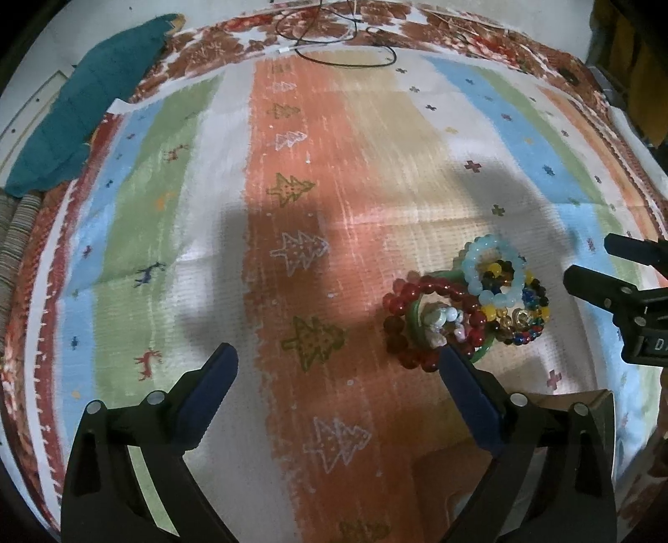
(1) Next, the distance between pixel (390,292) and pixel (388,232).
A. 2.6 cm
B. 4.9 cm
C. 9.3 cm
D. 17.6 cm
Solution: B. 4.9 cm
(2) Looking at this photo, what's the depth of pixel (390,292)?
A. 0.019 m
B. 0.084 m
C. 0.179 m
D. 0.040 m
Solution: C. 0.179 m
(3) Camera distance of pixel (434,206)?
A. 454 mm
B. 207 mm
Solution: B. 207 mm
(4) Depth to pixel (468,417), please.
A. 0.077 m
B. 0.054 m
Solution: A. 0.077 m
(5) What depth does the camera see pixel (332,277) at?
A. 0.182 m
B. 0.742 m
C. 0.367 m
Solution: A. 0.182 m
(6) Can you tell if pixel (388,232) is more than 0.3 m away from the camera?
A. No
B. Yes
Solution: A. No
